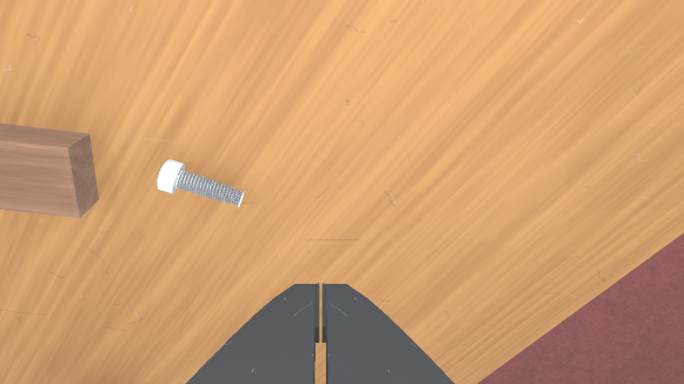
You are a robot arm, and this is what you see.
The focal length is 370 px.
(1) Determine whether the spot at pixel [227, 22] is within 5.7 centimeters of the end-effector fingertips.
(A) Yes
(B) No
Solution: B
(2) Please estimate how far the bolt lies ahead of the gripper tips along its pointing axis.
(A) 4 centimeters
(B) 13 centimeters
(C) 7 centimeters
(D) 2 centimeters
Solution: C
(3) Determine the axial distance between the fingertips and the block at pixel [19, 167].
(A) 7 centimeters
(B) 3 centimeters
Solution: A
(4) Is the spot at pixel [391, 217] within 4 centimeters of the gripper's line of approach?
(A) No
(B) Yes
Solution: A
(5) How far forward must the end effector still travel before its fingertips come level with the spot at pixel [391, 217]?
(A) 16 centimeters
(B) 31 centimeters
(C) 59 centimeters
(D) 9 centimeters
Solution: D
